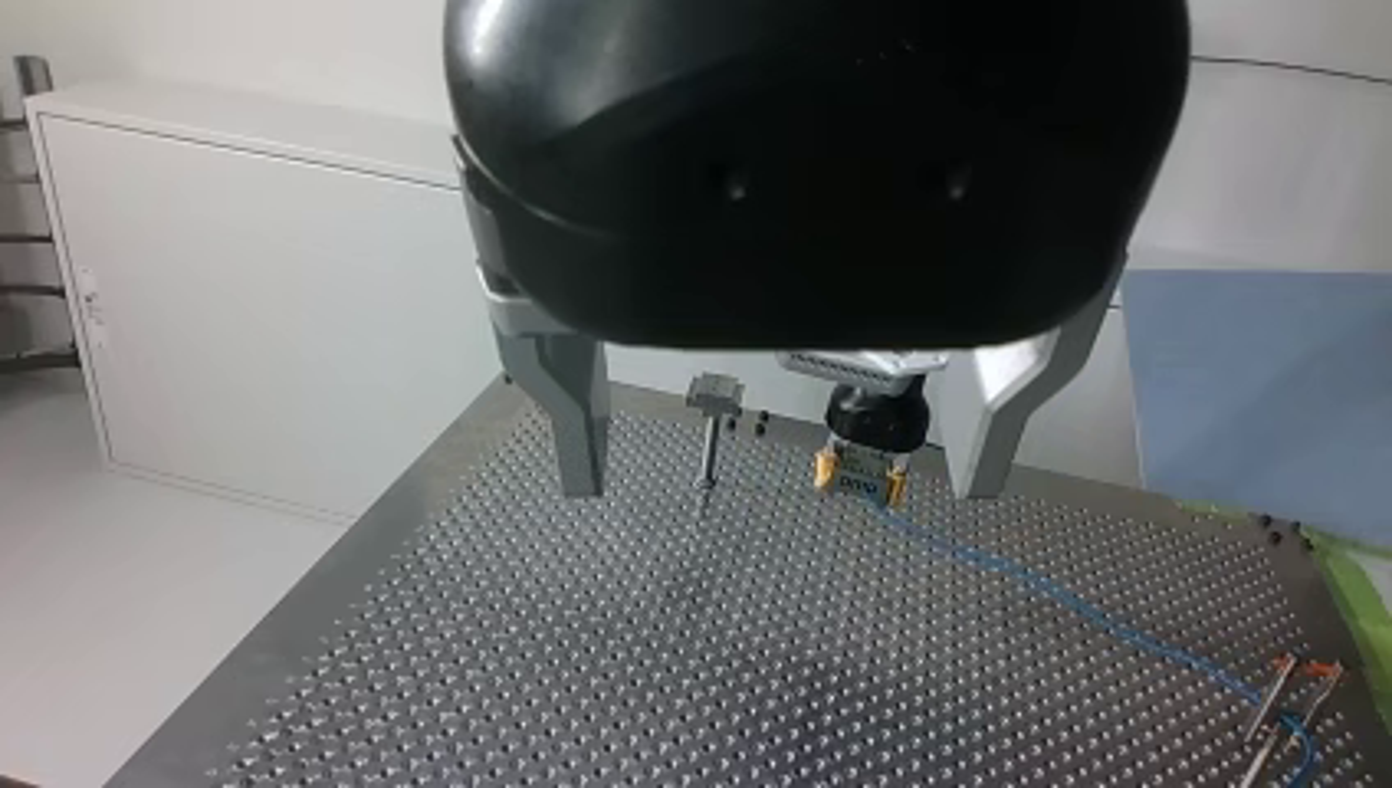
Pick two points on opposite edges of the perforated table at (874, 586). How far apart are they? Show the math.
Physical size ≈ 85.2 cm
Endpoints: (297, 586), (1321, 586)
Size in the image = 1321 − 297 = 1024 px
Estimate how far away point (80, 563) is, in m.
1.687
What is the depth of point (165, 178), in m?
1.601
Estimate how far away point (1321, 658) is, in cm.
79.7
